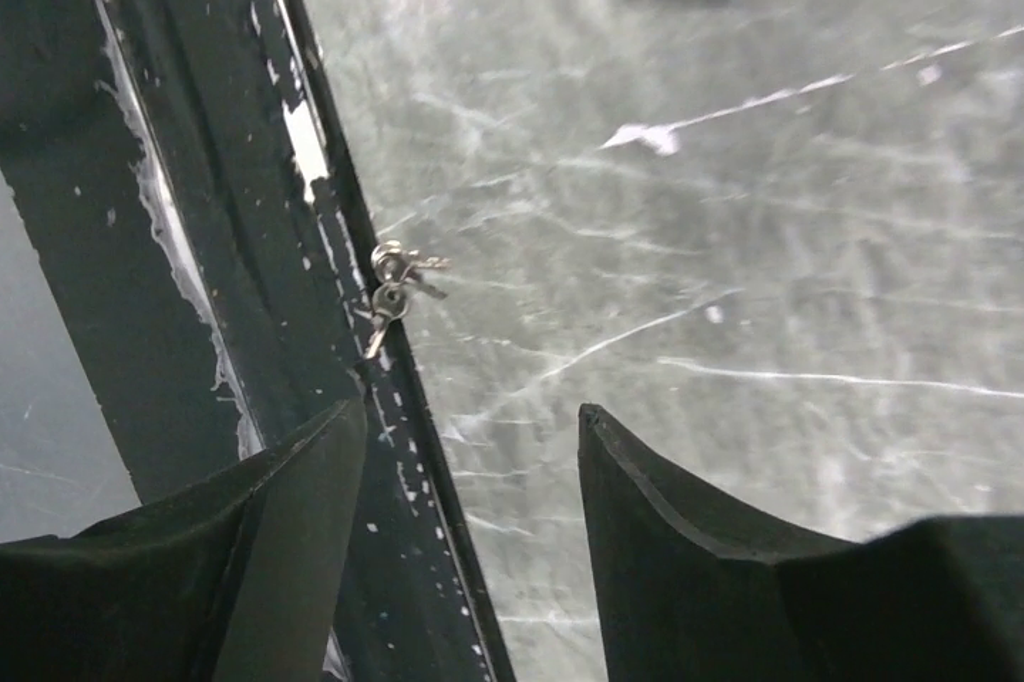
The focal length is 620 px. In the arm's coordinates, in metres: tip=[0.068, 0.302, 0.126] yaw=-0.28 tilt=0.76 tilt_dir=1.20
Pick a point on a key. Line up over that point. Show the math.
Key: at (390, 299)
Going straight down, the gripper lands at: (457, 350)
Offset right in the picture ≈ -0.028 m
Offset up in the picture ≈ 0.022 m
Picture right, in the arm's axes = (cos(yaw), sin(yaw)) = (cos(-0.28), sin(-0.28)) = (0.961, -0.276)
Picture up, in the arm's axes = (-sin(yaw), cos(yaw)) = (0.276, 0.961)
Move = offset right × picture right + offset up × picture up = -0.028 × (0.961, -0.276) + 0.022 × (0.276, 0.961) = (-0.021, 0.029) m
Goal = tip + move = (0.068, 0.302) + (-0.021, 0.029) = (0.047, 0.331) m
Length of the move = √((-0.021)² + 0.029²) = 0.036 m
Lined up before moving (within 0.02 m)? 0.036 ≥ 0.02, so no
